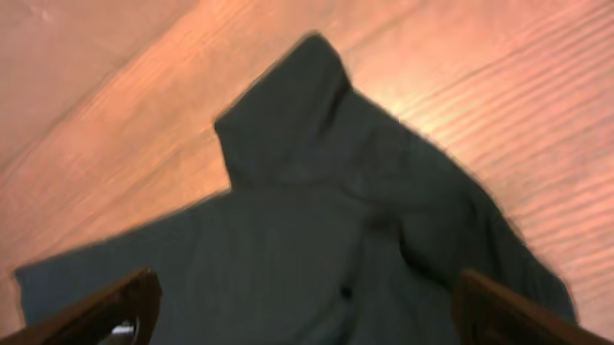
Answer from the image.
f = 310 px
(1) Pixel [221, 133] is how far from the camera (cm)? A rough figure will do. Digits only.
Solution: 36
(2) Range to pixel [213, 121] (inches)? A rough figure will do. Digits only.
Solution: 14
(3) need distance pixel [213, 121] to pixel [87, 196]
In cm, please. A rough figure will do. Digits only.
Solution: 22
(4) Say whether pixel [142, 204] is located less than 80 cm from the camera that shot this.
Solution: yes
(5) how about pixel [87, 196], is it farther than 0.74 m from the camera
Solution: no
